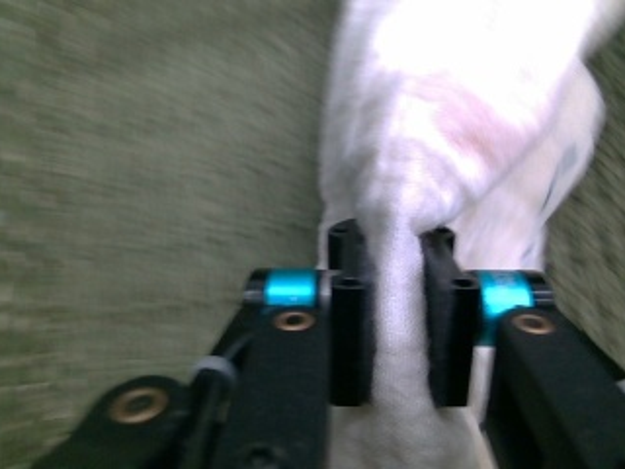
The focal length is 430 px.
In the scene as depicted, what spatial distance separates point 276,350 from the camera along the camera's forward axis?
0.063 meters

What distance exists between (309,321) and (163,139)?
0.380ft

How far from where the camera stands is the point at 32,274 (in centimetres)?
15.6

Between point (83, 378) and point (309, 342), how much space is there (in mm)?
114

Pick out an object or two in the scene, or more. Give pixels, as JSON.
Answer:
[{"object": "cream cloth", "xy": [459, 118]}]

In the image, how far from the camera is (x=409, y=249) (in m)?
0.090

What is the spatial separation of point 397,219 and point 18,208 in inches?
5.67

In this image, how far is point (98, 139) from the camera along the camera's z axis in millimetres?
164

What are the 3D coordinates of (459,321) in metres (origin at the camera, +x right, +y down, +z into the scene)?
(0.027, 0.016, 0.076)

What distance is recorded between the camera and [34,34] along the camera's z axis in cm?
17.8

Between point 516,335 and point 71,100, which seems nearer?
point 516,335

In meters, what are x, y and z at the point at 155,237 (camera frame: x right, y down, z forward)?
(-0.054, 0.001, 0.152)

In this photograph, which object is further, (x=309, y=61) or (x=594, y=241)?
(x=309, y=61)

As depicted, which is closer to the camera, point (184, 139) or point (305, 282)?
point (305, 282)

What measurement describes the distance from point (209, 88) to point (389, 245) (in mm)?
106

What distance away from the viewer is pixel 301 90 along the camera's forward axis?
6.17 inches

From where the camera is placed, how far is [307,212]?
14.7cm

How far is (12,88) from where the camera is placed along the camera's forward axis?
0.174m
